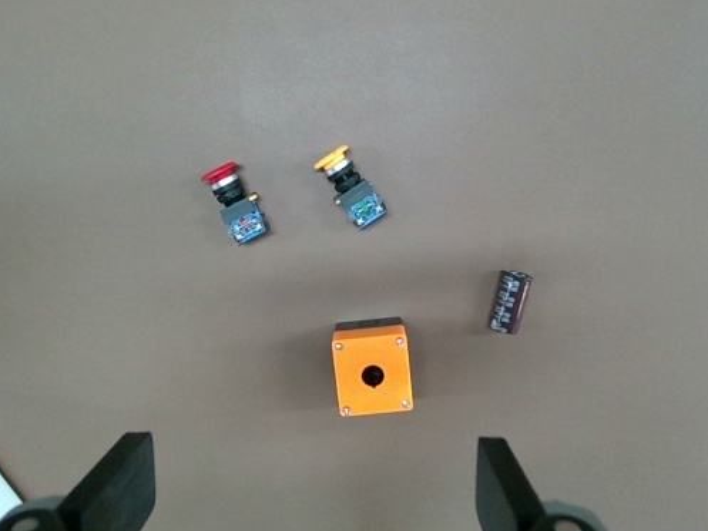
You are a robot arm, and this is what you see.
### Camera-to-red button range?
54.4 cm

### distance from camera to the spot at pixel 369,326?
56.2 cm

